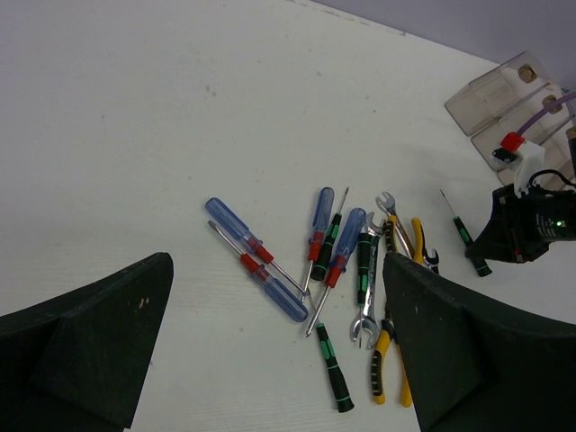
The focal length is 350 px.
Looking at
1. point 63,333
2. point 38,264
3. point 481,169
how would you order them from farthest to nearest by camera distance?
point 481,169
point 38,264
point 63,333

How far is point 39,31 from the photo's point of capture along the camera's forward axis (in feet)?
1.355

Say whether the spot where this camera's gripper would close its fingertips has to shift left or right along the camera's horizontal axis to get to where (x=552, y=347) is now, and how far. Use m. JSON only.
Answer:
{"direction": "right", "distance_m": 0.046}

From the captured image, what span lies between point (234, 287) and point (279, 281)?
0.052 metres

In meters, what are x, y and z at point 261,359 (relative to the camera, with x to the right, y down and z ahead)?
(-0.032, 0.153, 0.388)

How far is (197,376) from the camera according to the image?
0.361m

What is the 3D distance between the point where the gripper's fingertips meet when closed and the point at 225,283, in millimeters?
265

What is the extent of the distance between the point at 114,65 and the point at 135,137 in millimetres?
103

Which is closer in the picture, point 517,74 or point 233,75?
point 233,75

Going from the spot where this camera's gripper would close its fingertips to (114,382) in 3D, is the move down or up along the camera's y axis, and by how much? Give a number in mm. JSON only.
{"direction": "down", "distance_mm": 31}

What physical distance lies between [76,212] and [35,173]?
0.195ft

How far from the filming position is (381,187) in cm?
52.0

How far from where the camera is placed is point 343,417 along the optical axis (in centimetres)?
40.0

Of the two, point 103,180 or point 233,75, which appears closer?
point 103,180

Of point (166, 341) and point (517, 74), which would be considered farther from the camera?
point (517, 74)

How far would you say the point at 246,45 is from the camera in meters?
0.515

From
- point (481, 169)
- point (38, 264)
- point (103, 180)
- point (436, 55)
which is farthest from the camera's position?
point (436, 55)

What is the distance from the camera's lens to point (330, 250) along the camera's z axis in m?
0.444

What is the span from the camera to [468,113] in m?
0.614

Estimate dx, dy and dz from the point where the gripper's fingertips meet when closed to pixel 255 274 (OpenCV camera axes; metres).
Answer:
(-0.034, 0.044, 0.252)

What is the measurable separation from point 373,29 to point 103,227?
0.561 m

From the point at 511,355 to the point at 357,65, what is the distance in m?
0.599

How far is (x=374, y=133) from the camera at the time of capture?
1.802ft

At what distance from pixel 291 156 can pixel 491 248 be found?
0.306 meters

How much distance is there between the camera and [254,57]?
20.24 inches

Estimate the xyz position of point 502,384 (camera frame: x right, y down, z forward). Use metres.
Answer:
(0.040, 0.031, 0.066)

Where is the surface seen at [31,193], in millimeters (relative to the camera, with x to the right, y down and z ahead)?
(-267, -29, 358)
